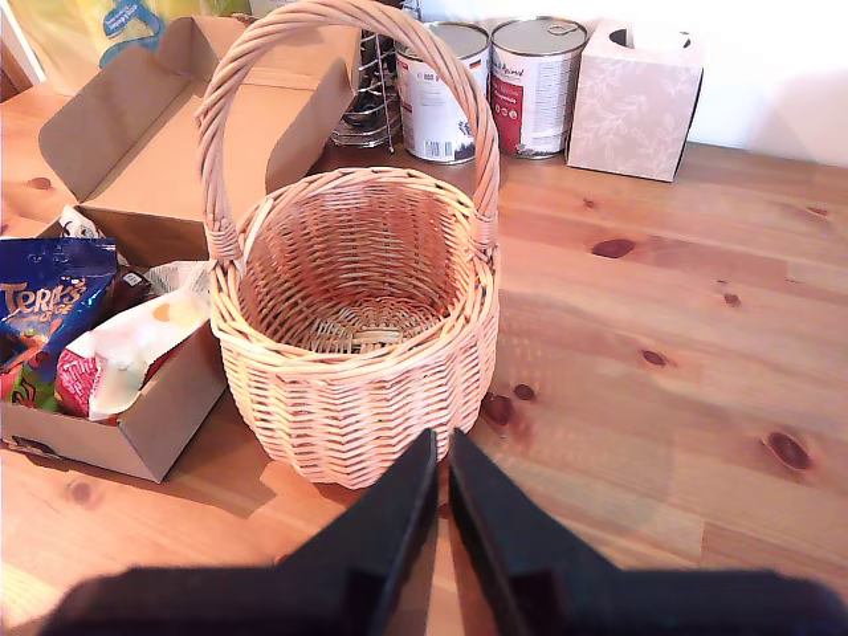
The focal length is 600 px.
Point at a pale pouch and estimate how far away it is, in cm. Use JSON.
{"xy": [134, 347], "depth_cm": 37.6}
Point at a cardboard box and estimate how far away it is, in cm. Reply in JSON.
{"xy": [147, 424], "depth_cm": 37.6}
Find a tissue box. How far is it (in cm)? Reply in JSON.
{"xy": [636, 100], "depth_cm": 57.3}
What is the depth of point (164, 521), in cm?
38.6
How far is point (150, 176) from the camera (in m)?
0.548
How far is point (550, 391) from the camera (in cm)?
44.1
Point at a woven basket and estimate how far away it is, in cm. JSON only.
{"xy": [359, 372], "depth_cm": 31.0}
